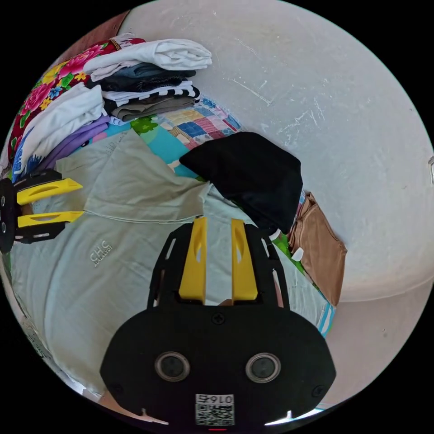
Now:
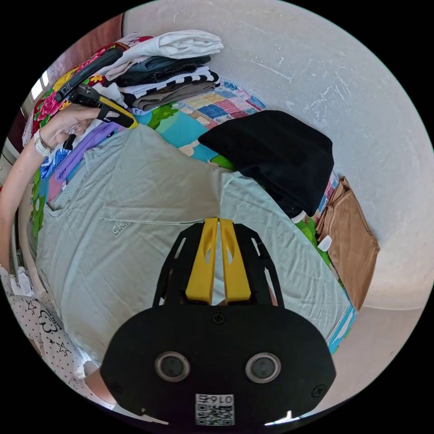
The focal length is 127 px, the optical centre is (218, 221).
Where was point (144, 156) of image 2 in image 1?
[122, 174]
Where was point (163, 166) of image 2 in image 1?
[144, 186]
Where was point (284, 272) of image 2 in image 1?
hidden
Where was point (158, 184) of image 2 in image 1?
[139, 207]
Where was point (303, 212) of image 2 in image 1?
[278, 230]
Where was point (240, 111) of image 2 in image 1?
[218, 131]
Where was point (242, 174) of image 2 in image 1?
[223, 196]
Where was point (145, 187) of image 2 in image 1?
[124, 210]
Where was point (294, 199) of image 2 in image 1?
[271, 220]
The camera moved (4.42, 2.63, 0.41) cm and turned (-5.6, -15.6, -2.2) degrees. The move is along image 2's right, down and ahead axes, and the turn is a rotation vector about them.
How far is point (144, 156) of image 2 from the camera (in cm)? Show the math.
Match in image 1: (122, 174)
Lens distortion: too large to triangulate
Depth by eye ≈ 29.4 cm
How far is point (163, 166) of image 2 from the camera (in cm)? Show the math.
Match in image 1: (144, 186)
Lens distortion: too large to triangulate
Depth by eye ≈ 29.5 cm
